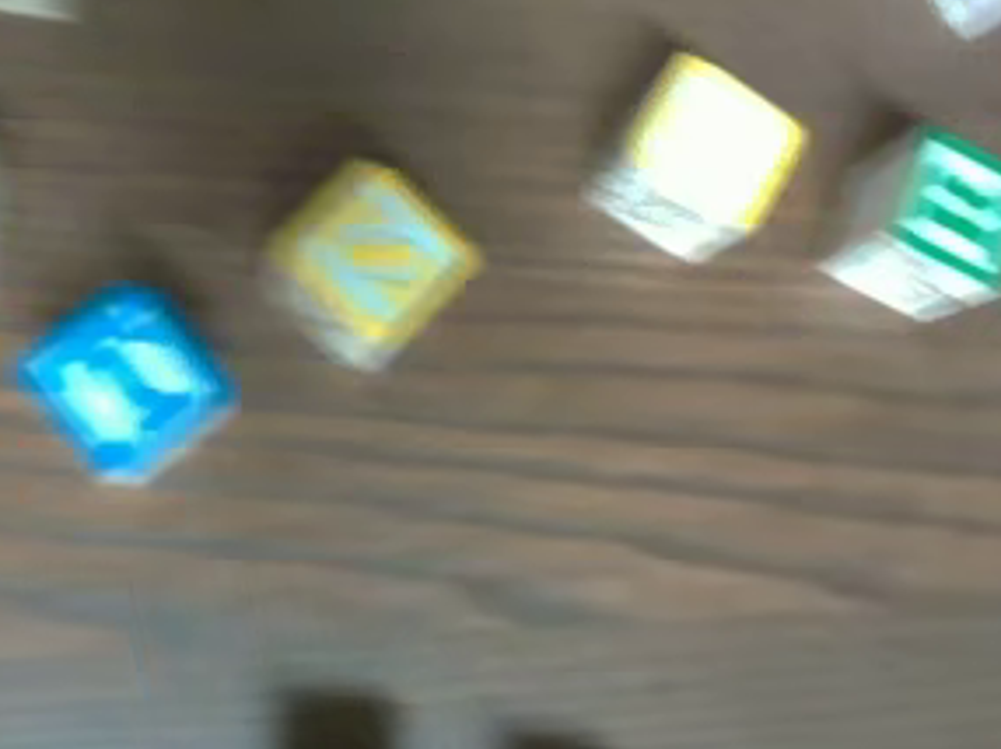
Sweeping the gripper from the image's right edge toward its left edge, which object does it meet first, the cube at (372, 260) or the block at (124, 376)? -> the cube
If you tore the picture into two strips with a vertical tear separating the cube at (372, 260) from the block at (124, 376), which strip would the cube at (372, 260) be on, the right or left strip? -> right
